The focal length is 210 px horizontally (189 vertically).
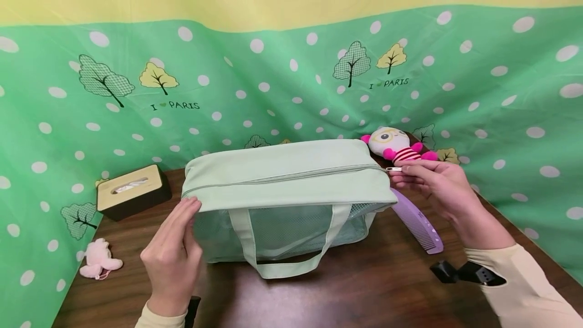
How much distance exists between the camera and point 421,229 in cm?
49.3

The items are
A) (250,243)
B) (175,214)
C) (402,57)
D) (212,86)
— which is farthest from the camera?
(402,57)

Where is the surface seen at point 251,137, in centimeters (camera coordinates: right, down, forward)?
(-10.5, -9.5, 68.0)

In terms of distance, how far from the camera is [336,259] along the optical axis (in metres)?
0.458

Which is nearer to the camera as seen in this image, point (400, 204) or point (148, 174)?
point (400, 204)

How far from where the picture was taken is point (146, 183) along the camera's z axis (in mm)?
590

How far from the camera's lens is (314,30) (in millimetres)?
472

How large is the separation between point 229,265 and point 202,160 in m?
0.274

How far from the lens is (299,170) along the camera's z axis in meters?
0.344

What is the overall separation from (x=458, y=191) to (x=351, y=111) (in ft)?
1.461

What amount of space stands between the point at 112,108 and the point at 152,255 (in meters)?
0.442

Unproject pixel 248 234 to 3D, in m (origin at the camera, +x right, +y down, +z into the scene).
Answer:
(-0.054, 0.118, 0.323)

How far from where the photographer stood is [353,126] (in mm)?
722

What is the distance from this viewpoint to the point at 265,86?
1.638 ft

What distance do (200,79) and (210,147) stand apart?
22.9cm

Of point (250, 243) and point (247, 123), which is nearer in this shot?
point (250, 243)

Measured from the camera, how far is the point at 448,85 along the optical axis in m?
0.544

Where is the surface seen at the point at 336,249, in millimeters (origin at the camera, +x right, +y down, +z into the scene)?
(117, 209, 473)

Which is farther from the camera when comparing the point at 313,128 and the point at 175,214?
the point at 313,128

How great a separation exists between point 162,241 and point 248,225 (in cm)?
10.8

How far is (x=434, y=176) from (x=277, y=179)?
0.741 feet

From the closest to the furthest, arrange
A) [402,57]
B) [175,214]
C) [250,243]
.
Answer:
[175,214] < [250,243] < [402,57]

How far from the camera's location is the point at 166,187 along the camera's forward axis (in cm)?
65.4
